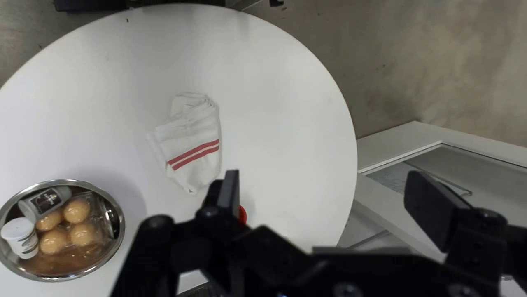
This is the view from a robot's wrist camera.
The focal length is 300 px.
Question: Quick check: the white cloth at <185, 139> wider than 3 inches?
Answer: Yes.

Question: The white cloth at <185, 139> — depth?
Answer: 66.8 centimetres.

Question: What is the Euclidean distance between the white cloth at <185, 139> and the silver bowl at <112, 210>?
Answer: 20.5 centimetres.

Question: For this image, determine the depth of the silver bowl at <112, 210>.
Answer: 60.6 centimetres.

